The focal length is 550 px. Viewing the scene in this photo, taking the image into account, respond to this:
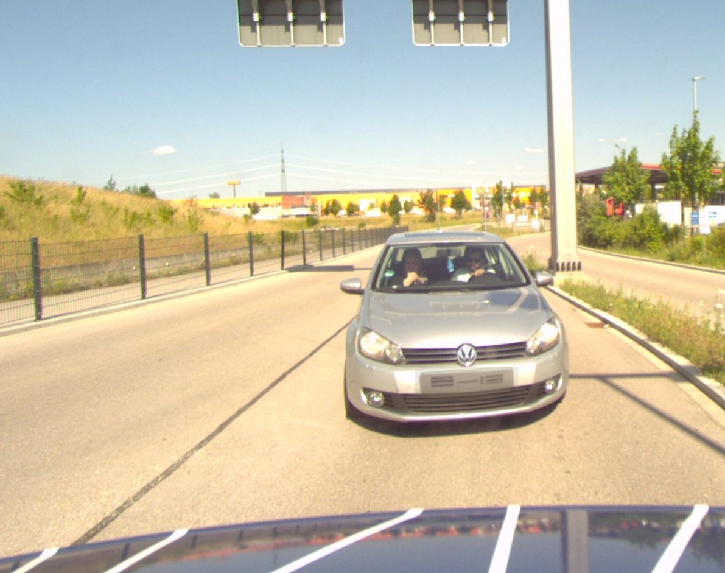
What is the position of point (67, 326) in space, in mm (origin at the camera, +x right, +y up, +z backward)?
(-4583, -586, -10999)

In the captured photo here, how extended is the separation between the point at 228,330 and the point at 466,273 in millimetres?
4815

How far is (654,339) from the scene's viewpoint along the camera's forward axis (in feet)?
19.8

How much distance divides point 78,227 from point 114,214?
5917 mm

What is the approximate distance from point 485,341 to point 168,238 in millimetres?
31510

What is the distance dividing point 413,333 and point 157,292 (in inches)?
552

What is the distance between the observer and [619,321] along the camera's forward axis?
7721 millimetres

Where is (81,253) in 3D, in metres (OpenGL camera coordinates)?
(-10.48, 1.48, -25.86)

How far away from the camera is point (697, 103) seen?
68.1 ft

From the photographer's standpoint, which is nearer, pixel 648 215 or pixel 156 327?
pixel 156 327

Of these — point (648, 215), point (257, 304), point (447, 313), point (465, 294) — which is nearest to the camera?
point (447, 313)

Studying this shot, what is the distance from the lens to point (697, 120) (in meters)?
20.8

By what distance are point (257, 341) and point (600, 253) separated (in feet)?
62.3

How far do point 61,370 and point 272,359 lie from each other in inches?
94.2

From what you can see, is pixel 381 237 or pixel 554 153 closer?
pixel 554 153

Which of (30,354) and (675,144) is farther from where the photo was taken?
(675,144)

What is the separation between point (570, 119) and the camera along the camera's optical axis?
1171 centimetres

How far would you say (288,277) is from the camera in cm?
1897

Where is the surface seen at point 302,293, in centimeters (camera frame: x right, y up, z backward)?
(-125, -13, -1474)

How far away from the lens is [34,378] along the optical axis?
768cm

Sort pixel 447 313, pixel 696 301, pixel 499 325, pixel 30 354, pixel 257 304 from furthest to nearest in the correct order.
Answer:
pixel 257 304 → pixel 696 301 → pixel 30 354 → pixel 447 313 → pixel 499 325

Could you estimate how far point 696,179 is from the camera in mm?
17984

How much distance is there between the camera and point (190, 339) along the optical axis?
369 inches
